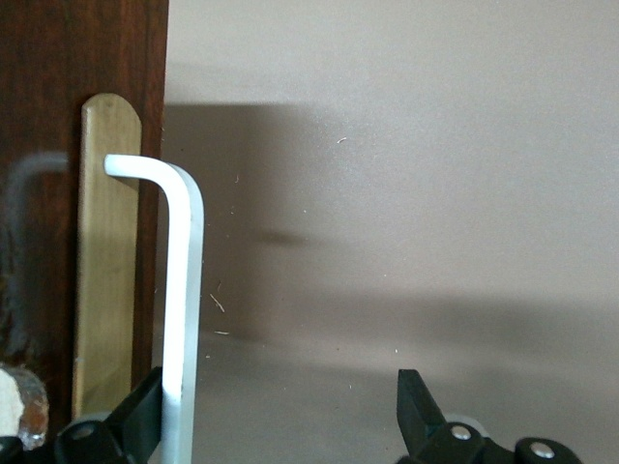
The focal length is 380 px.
The sideways and vertical offset from the gripper's axis to the white U-shaped handle seen at 186,236 is 1.2in left and 2.6in up.
The white U-shaped handle seen at 186,236 has a depth from the camera of 4.8in.
